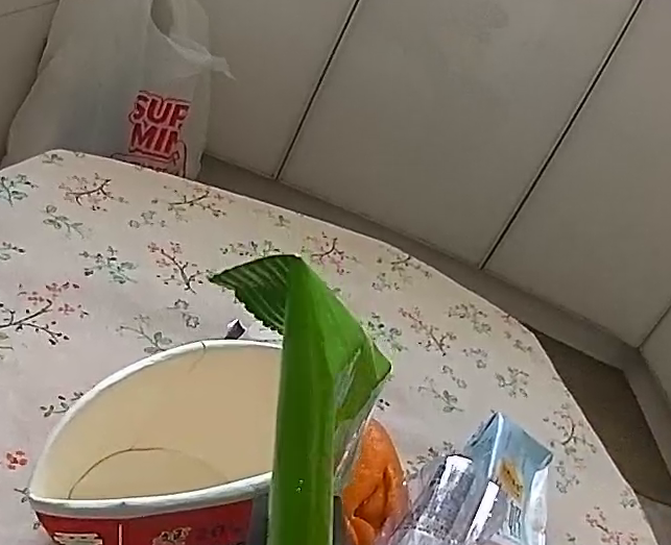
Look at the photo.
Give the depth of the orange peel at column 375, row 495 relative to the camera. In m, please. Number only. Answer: 0.301
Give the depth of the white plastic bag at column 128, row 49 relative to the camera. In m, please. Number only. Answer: 0.798
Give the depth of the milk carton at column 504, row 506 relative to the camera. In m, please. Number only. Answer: 0.334
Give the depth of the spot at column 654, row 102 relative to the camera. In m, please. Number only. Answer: 1.007
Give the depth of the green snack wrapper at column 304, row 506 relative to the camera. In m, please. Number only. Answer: 0.078
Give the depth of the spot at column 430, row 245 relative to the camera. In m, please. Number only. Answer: 1.168
